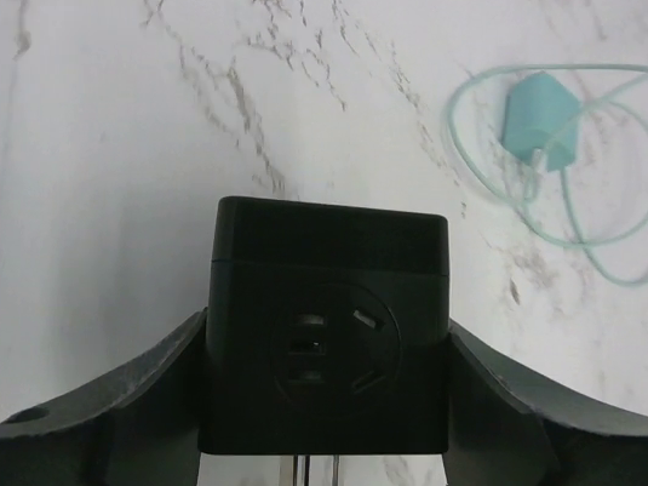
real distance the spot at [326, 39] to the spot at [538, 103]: 0.13 meters
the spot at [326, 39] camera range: 0.23 meters
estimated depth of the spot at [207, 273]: 0.17 meters
